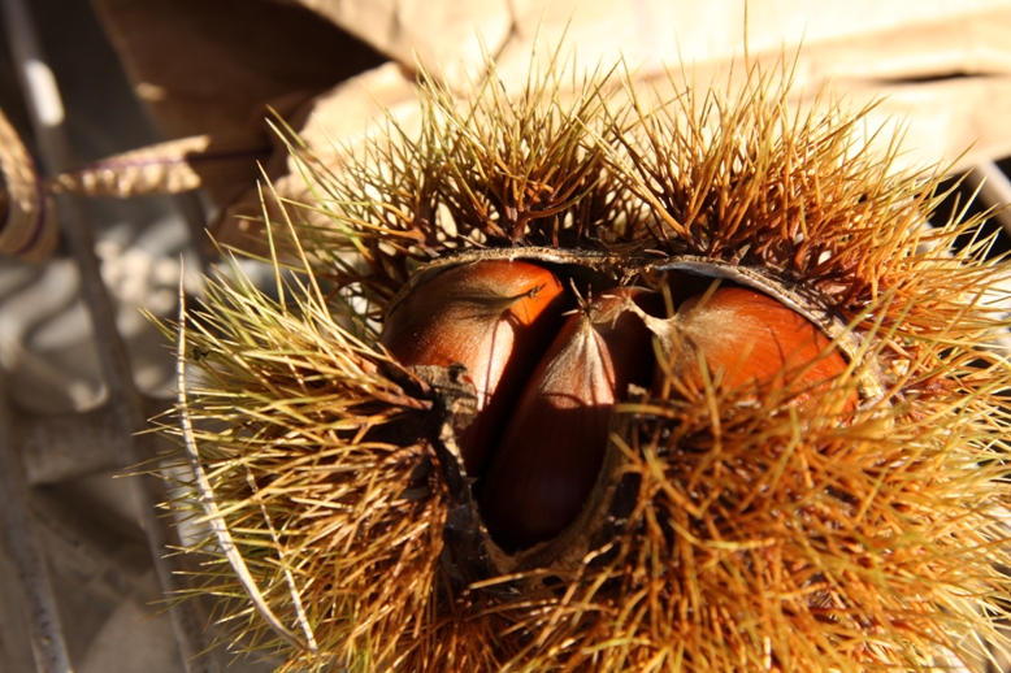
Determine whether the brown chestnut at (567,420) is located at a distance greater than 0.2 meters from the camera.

Nope

